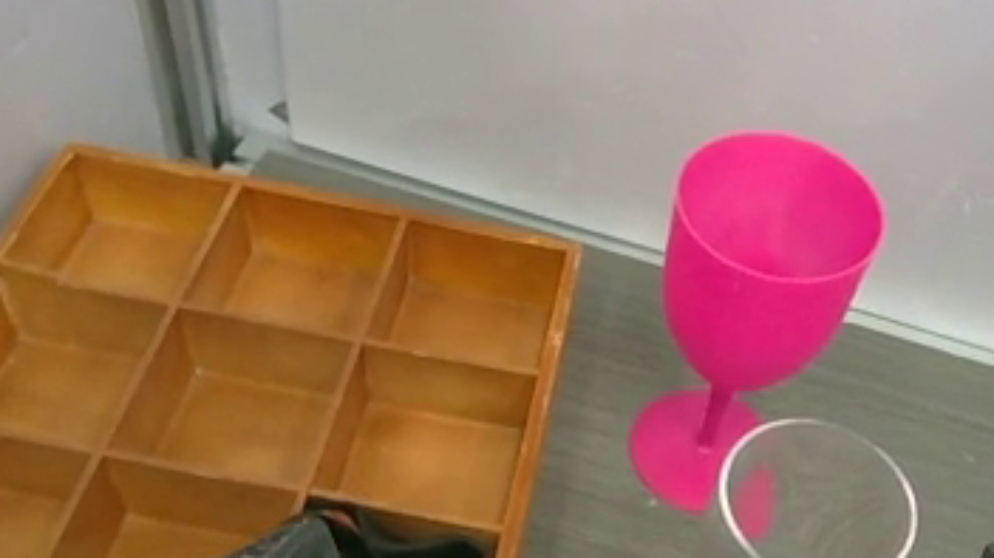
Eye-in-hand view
Query: Between saying the orange wooden compartment tray near (191, 352) is on the photo's right and saying it is on the photo's left, which is accurate, the second or the first?
Result: the second
Query: If x were measured rightward from the left edge, which of the pink goblet near (774, 219) and the image centre would have the higher x, the centre or the object?
Result: the object
